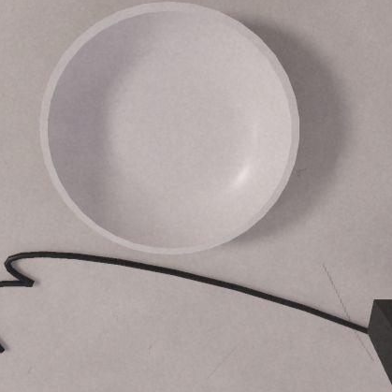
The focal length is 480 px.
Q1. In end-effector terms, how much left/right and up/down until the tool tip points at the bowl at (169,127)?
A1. 0.006 m to the right, 0.007 m up.

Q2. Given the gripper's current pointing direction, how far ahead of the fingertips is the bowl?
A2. Around 0.113 m.

